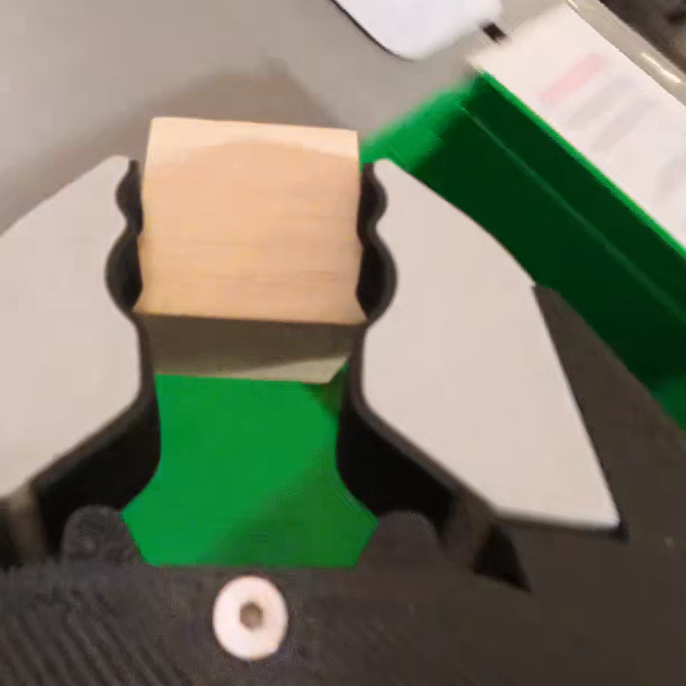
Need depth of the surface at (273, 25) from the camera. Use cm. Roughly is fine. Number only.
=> 42
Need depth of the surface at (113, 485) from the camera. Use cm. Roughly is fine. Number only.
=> 8
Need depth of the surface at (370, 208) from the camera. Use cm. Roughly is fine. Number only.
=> 12
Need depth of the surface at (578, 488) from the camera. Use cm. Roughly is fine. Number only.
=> 7
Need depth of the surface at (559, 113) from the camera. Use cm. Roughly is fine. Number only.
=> 51
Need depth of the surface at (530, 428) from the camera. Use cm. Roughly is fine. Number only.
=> 8
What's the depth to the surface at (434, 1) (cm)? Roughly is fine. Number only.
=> 50
